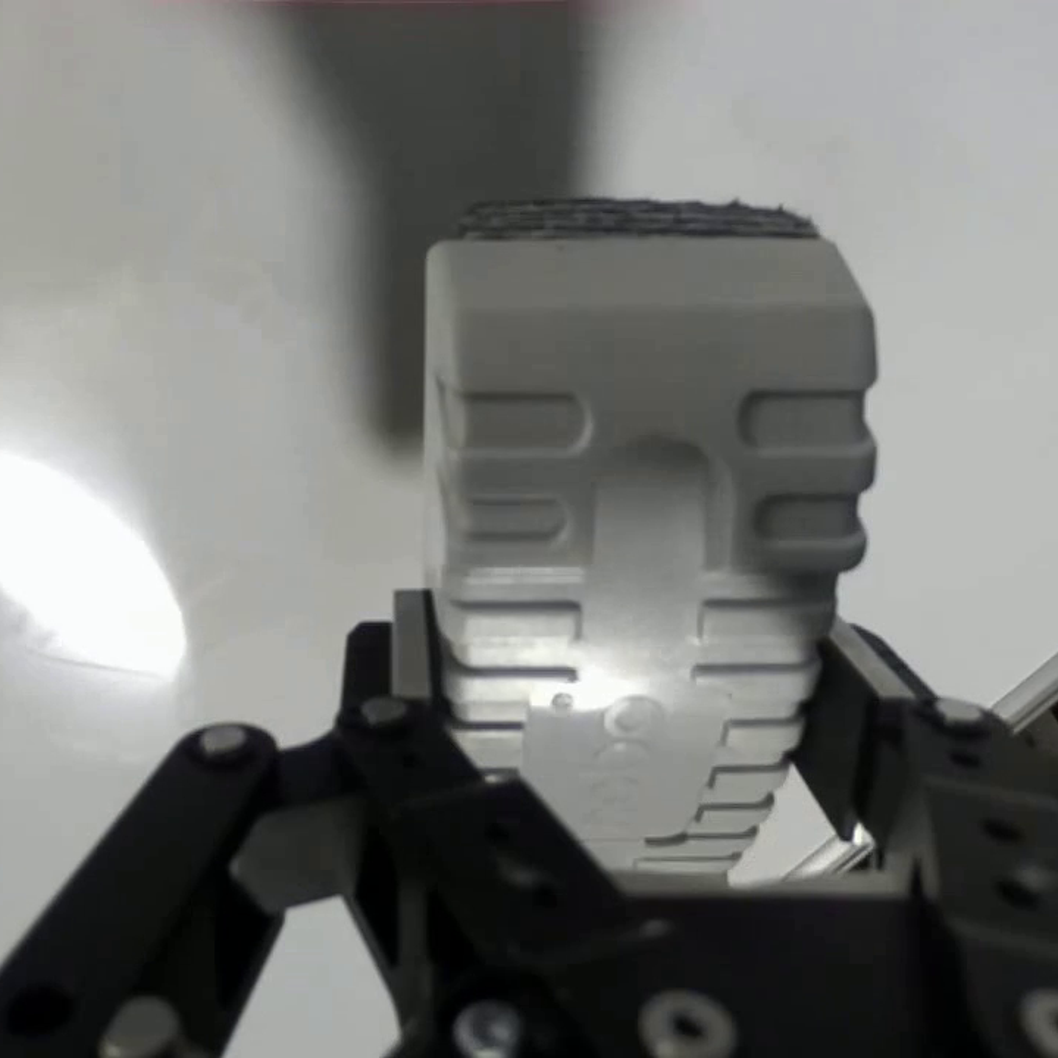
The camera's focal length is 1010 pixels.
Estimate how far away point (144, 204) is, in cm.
22.3
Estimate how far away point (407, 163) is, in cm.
23.3
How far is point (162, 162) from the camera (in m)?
0.219
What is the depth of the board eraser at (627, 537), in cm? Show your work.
Real span ≈ 5.9 cm
Edges: (434, 537), (864, 537)
Span in pixels = 864 − 434 = 430 px
Distance = focal length × real span / span in pixels = 1010 × 5.9 / 430 = 13.9 cm
